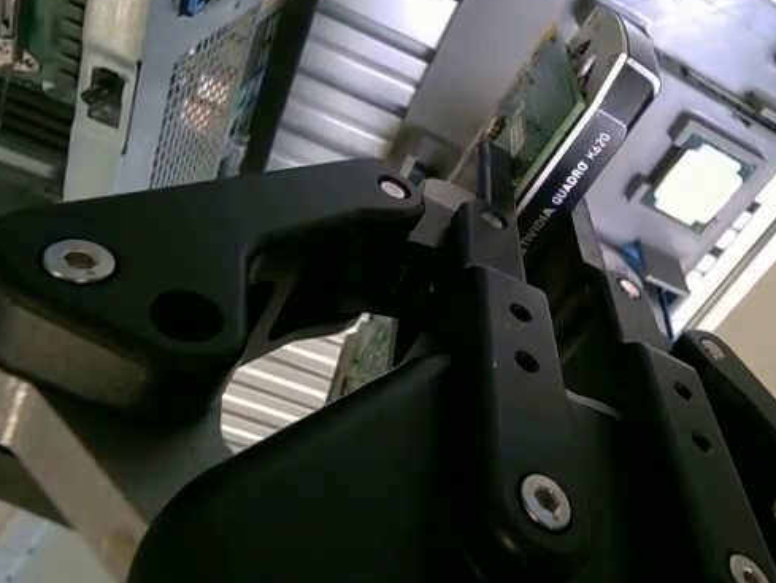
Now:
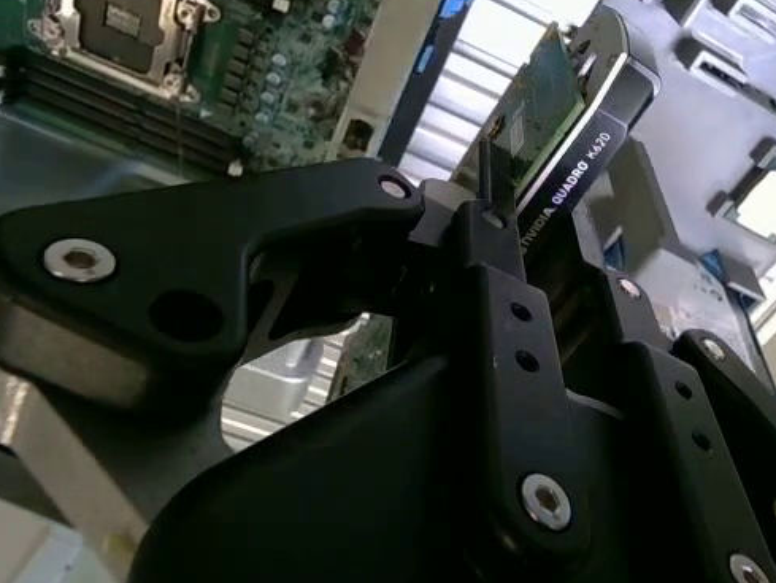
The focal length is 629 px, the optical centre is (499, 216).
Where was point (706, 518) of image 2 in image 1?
on the gripper
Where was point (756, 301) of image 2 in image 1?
[678, 297]
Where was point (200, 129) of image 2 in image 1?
[42, 101]
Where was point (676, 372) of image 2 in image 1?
on the gripper
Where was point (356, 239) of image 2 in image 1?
on the gripper
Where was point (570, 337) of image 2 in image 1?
on the gripper
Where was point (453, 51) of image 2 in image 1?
[324, 14]
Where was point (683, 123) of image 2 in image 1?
hidden
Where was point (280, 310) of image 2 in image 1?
on the gripper
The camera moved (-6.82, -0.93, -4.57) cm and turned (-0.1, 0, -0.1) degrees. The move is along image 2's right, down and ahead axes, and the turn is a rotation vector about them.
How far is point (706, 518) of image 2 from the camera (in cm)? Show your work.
Same point in image 1: it moves with the camera, so can't triangulate
Estimated depth ≈ 6.8 cm
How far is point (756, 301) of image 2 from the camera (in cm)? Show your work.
Same point in image 1: (678, 297)
Lens distortion: small
Without the rotation = (678, 297) rotated by (0.1, 0, 0.1) degrees = (678, 296)
Disparity in x = 678 − 756 = -78 px
Pixels from centre = 678 − 499 = 179 px
Depth = (focal length × move right − pixels from centre × move ahead) / disparity = (629 × (-6.82) − 179 × (-4.57)) / (-78) = (-4289.78 − (-818.03)) / (-78) = -3471.75 / (-78) = 44.5 cm
